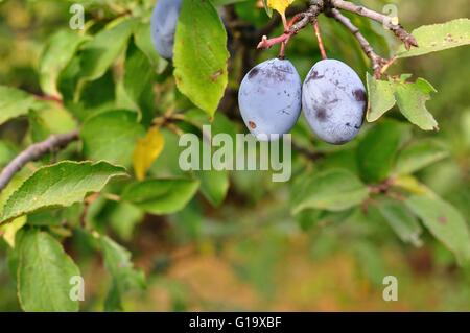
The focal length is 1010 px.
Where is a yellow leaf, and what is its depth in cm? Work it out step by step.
Location: (147, 151)
Edges: (136, 176), (158, 127)
Apparent size = √((158 - 136)² + (176 - 127)²) = 54 px
Real size ≈ 3.4 cm
Distance = focal length · real size / apparent size = 1010 · 3.4 / 54 = 63.6 cm
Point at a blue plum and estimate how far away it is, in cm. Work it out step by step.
Location: (333, 101)
Edges: (327, 60), (341, 143)
Apparent size = √((341 - 327)² + (143 - 60)²) = 84 px
Real size ≈ 4.0 cm
Distance = focal length · real size / apparent size = 1010 · 4.0 / 84 = 48.1 cm
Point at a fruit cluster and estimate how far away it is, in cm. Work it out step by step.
Location: (314, 97)
Edges: (238, 96), (366, 103)
Apparent size = √((366 - 238)² + (103 - 96)²) = 128 px
Real size ≈ 6.1 cm
Distance = focal length · real size / apparent size = 1010 · 6.1 / 128 = 48.1 cm
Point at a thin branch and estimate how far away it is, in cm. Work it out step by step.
Location: (362, 43)
Edges: (334, 8), (381, 71)
Apparent size = √((381 - 334)² + (71 - 8)²) = 79 px
Real size ≈ 3.8 cm
Distance = focal length · real size / apparent size = 1010 · 3.8 / 79 = 48.6 cm
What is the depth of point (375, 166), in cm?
66.6
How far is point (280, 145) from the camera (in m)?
0.687
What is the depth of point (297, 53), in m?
0.668
